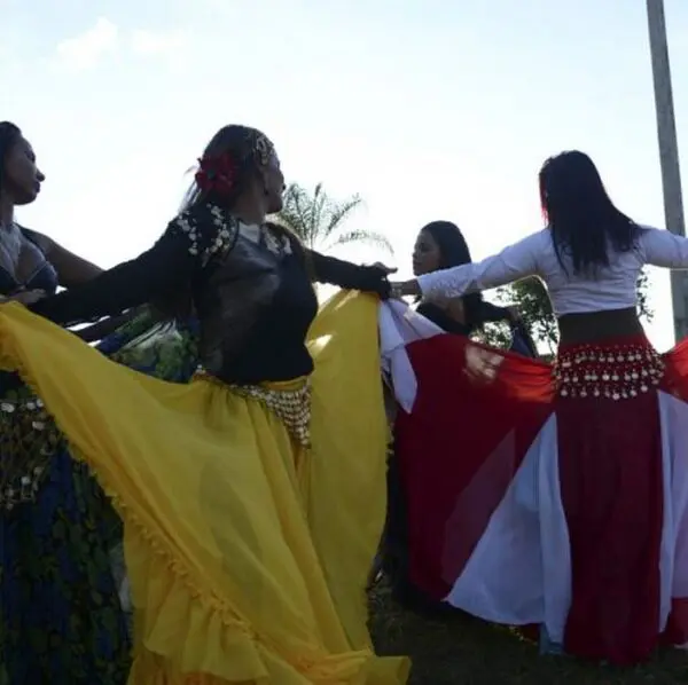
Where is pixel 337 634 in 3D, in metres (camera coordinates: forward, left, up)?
(3.23, 0.02, -0.88)

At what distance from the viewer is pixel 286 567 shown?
3045 mm

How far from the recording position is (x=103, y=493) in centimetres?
342

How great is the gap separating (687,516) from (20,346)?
269 cm

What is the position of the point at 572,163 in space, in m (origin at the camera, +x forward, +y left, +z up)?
(4.21, -0.90, 0.71)

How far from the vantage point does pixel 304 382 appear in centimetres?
361

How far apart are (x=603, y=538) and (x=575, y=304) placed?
0.92 metres

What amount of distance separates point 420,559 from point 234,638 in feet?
5.54

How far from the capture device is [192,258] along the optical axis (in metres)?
3.29

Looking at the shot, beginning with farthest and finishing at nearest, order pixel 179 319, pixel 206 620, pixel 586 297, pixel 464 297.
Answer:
pixel 464 297 > pixel 586 297 > pixel 179 319 > pixel 206 620

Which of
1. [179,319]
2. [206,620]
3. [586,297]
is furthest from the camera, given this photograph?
[586,297]

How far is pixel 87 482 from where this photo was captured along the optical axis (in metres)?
3.47

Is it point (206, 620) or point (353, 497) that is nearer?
point (206, 620)

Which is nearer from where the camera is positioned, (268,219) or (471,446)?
(268,219)

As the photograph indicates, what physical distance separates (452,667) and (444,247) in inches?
79.4

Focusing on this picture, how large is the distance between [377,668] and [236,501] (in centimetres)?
67

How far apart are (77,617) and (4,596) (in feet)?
0.79

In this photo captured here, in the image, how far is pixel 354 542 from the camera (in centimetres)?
363

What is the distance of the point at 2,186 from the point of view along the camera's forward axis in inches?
142

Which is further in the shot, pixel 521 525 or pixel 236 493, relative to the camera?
pixel 521 525

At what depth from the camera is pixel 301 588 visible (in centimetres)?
306

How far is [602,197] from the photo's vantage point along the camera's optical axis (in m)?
4.19

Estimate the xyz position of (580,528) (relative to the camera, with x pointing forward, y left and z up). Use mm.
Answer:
(4238, -937, -737)
